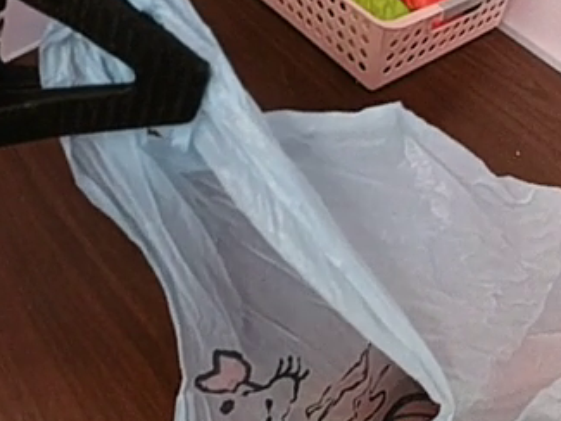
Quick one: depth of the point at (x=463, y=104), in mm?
About 506mm
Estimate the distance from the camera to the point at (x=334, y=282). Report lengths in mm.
About 131mm
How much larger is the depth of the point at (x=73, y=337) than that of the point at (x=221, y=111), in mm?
About 244mm
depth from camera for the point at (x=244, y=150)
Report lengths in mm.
About 130mm
